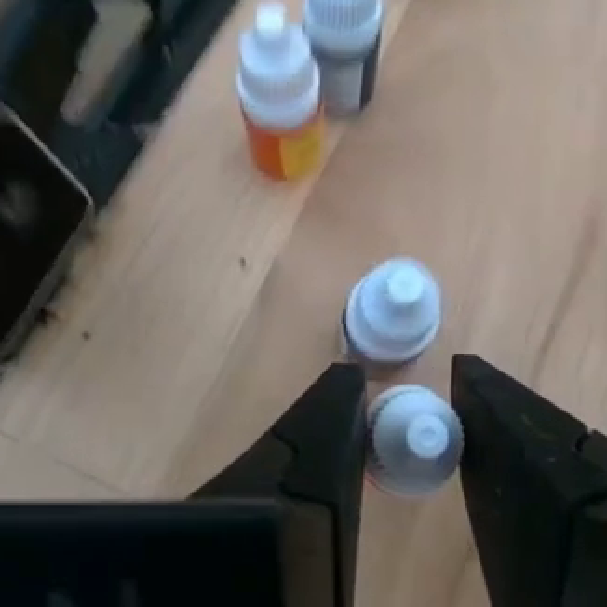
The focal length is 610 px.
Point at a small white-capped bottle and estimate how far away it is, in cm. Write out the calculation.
Location: (414, 427)
Endpoints: (415, 386), (415, 496)
Size in pixels = 496 - 386 = 110 px
Actual size ≈ 1.7 cm
Depth = focal length · actual size / size in pixels = 610 · 1.7 / 110 = 9.4 cm
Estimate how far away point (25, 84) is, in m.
0.120
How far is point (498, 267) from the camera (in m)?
0.148
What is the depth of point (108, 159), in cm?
15.2
